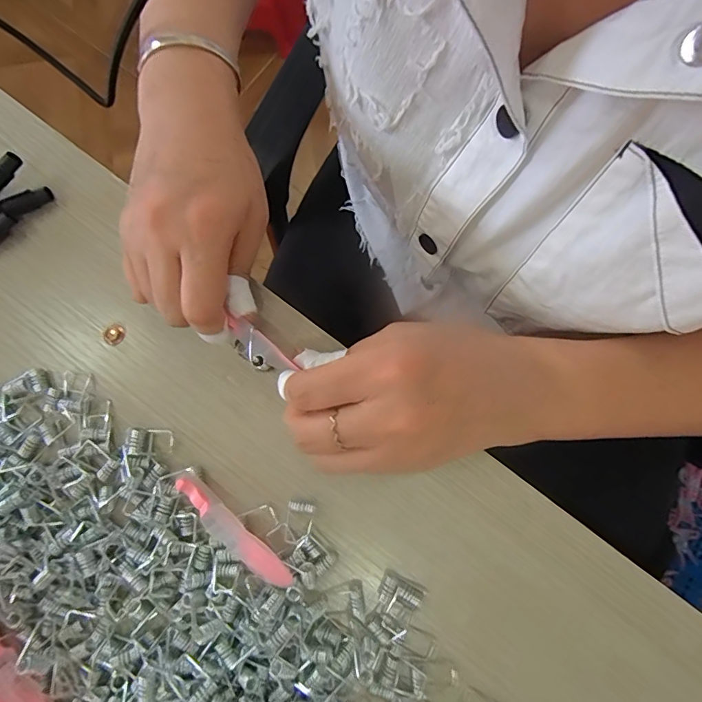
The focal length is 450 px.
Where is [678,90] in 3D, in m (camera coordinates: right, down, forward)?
(0.102, -0.081, 0.139)

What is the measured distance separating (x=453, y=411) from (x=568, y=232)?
0.327 ft

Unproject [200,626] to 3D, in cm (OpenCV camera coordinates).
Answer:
(-7.5, 13.7, 22.2)

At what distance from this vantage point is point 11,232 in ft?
0.88

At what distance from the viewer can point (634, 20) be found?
14.6 centimetres

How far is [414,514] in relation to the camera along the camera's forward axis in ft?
0.81

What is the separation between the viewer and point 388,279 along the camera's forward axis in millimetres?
405

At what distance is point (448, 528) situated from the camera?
24.5 cm

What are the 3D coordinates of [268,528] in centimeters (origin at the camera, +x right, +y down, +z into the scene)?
(-4.5, 9.7, 24.4)

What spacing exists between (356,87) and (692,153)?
15.3 centimetres

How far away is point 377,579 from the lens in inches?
9.35

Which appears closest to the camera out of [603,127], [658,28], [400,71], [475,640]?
[658,28]

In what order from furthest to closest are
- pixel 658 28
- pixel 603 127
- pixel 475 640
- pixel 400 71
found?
1. pixel 475 640
2. pixel 400 71
3. pixel 603 127
4. pixel 658 28

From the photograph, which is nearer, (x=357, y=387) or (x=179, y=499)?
(x=357, y=387)

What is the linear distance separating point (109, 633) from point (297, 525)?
0.11 m

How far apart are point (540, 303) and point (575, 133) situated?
89 millimetres

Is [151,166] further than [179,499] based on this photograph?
No

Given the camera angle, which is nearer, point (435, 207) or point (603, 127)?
point (603, 127)

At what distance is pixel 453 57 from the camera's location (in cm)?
20.0

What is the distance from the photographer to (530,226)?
0.22 metres

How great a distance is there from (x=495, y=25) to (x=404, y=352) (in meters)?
0.12

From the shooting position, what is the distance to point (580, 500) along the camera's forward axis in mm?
326

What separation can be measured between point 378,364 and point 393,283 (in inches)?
8.80
